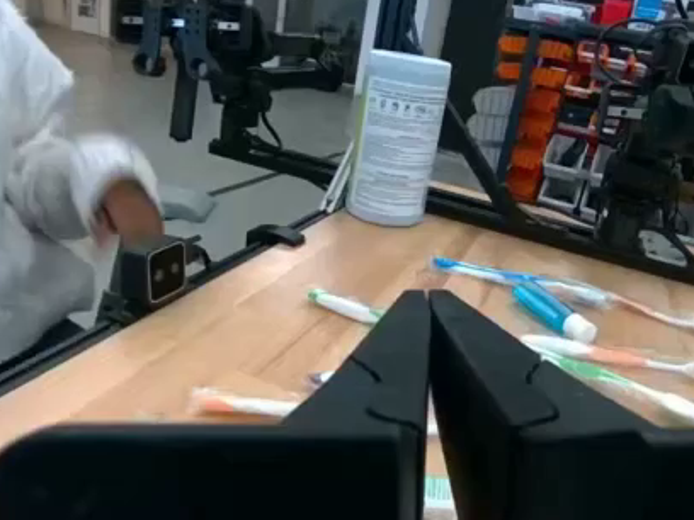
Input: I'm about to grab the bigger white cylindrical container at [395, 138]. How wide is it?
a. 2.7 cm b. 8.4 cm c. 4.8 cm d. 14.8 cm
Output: b. 8.4 cm
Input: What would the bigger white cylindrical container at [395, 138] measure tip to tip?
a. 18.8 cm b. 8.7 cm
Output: a. 18.8 cm
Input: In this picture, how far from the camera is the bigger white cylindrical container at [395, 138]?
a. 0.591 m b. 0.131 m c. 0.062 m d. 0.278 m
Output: a. 0.591 m
